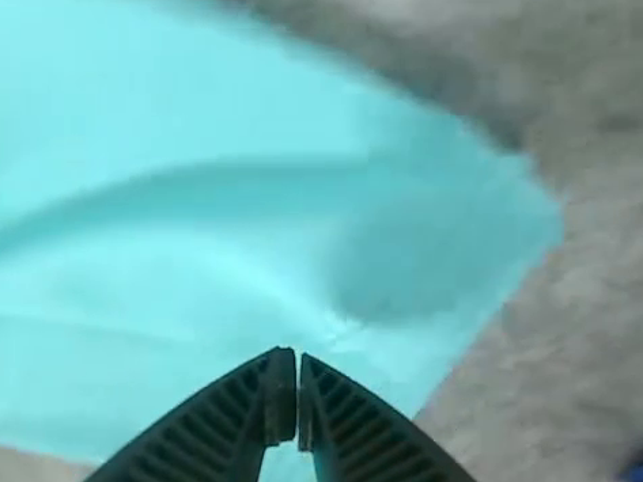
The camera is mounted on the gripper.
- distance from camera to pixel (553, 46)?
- 159 millimetres
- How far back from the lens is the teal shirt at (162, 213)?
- 183 millimetres
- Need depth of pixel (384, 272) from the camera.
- 188 millimetres
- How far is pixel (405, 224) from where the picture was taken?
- 181 millimetres
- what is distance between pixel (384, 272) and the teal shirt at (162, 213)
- 69 millimetres
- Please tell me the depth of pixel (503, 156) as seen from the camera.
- 171 millimetres
